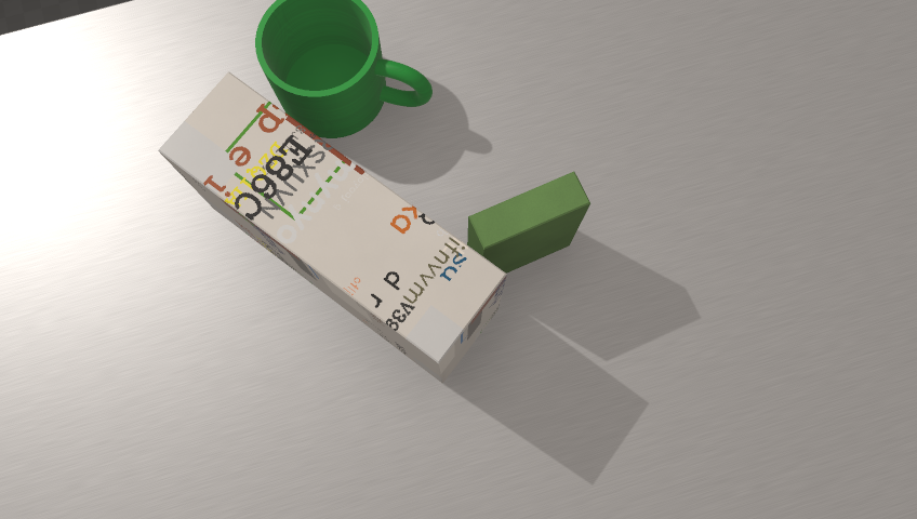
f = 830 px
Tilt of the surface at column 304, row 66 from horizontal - 0 deg
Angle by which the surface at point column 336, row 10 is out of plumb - 1 deg
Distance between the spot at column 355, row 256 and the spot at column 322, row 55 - 19.4 cm
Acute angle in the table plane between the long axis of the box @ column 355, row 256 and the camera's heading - 53 deg
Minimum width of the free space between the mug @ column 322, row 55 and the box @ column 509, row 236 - 9.2 cm
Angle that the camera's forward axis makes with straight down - 14 deg
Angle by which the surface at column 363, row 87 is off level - 90 deg
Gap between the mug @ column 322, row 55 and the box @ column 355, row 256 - 1.8 cm
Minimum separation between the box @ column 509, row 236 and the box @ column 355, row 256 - 0.6 cm
